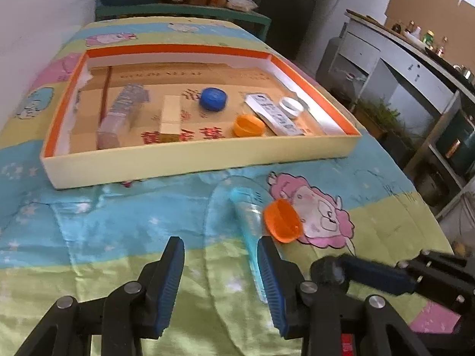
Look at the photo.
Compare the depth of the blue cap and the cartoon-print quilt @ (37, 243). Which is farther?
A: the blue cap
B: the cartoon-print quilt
A

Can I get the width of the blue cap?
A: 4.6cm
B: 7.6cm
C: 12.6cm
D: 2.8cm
D

